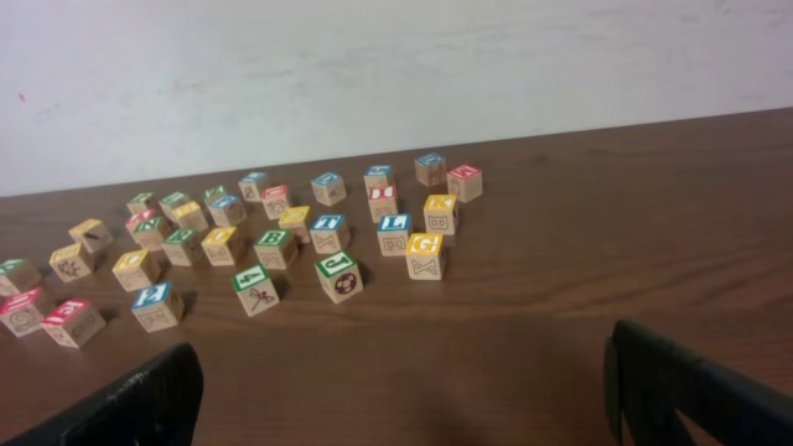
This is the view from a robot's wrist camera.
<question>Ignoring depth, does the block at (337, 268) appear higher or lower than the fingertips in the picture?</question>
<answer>higher</answer>
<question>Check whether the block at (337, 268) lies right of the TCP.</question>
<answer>no</answer>
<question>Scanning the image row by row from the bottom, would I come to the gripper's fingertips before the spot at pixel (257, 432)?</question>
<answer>no</answer>
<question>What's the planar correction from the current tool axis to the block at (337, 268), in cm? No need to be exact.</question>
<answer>left: 5 centimeters, down: 11 centimeters</answer>
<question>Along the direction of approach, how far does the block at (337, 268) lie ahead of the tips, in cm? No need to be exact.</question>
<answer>23 centimeters</answer>
